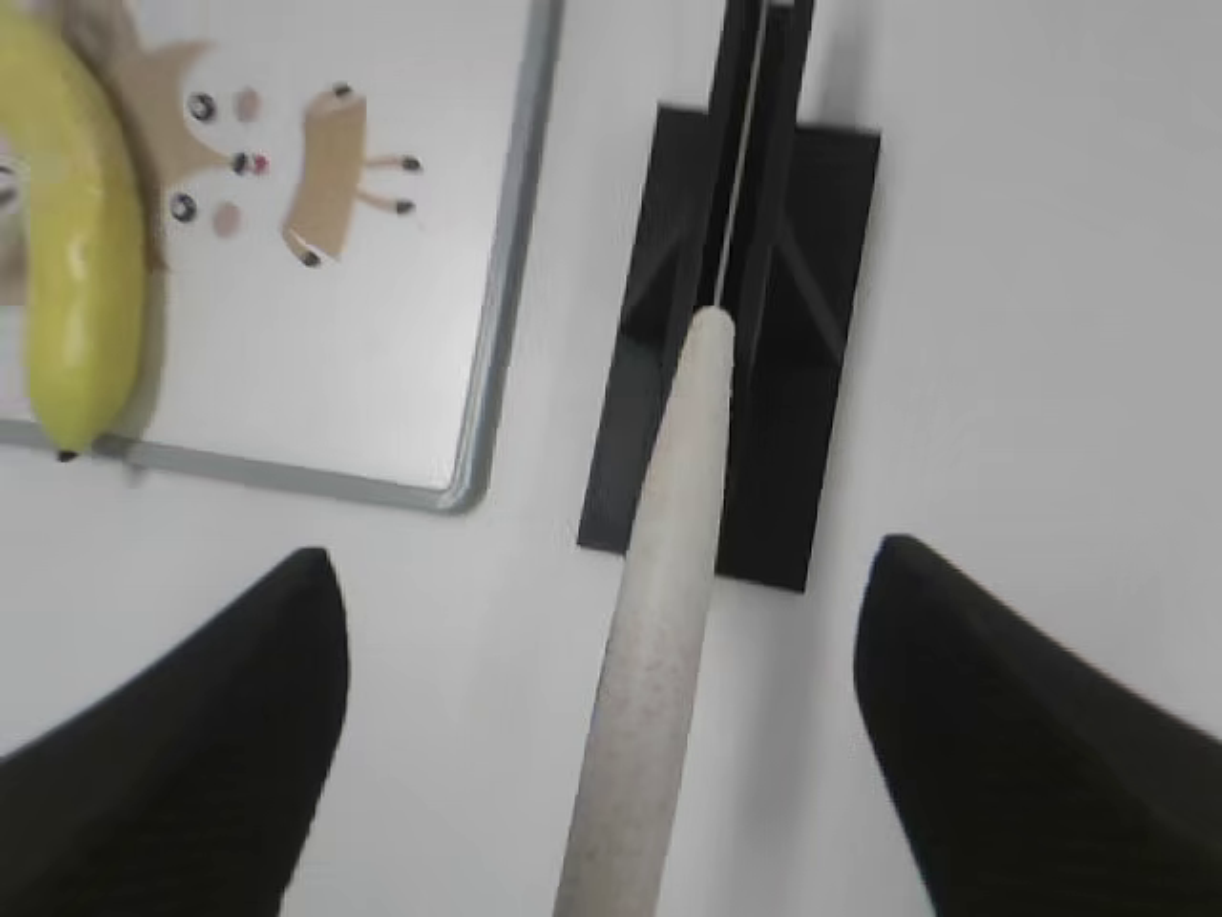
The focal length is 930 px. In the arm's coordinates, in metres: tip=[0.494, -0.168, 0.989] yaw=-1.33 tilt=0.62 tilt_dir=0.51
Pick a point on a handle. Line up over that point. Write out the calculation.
Handle: at (659, 652)
Going straight down, the gripper lands at: (658, 607)
Offset right in the image ~ 0.000 m
Offset up in the image ~ -0.008 m
Image right, in the arm's axes = (cos(yaw), sin(yaw)) = (cos(-1.33), sin(-1.33)) = (0.238, -0.971)
Image up, in the arm's axes = (-sin(yaw), cos(yaw)) = (0.971, 0.238)
Move = offset right * image right + offset up * image up = 0.000 * (0.238, -0.971) + (-0.008) * (0.971, 0.238) = (-0.008, -0.002) m
Target = tip + move = (0.494, -0.168) + (-0.008, -0.002) = (0.486, -0.170) m
Length of the move = sqrt((-0.008)**2 + (-0.002)**2) = 0.008 m
Lined up already (within 0.02 m)? 0.008 < 0.02, so yes
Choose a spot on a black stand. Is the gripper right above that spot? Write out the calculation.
Black stand: at (802, 287)
Going straight down, the gripper lands at: (658, 607)
Offset right in the image ~ 0.033 m
Offset up in the image ~ 0.084 m
Image right, in the arm's axes = (cos(yaw), sin(yaw)) = (cos(-1.33), sin(-1.33)) = (0.238, -0.971)
Image up, in the arm's axes = (-sin(yaw), cos(yaw)) = (0.971, 0.238)
Move = offset right * image right + offset up * image up = 0.033 * (0.238, -0.971) + 0.084 * (0.971, 0.238) = (0.089, -0.012) m
Target = tip + move = (0.494, -0.168) + (0.089, -0.012) = (0.583, -0.180) m
Length of the move = sqrt(0.089**2 + (-0.012)**2) = 0.090 m
Lined up (within 0.02 m)? 0.090 >= 0.02, so no
